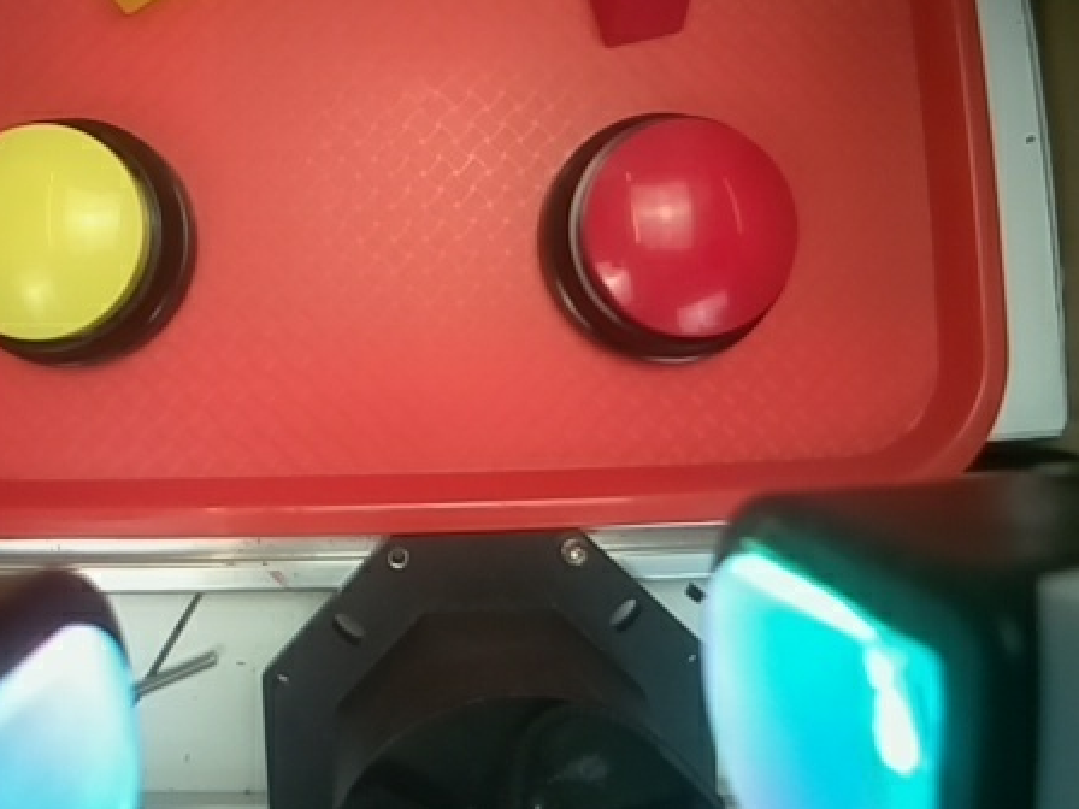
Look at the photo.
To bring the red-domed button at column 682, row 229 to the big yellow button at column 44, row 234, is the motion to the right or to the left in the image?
Left

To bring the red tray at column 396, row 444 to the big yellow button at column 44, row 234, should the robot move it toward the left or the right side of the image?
Left

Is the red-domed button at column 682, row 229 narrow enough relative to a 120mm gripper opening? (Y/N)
Y

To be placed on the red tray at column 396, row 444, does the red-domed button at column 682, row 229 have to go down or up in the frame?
Down

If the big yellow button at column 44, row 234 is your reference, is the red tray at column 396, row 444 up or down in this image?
Down

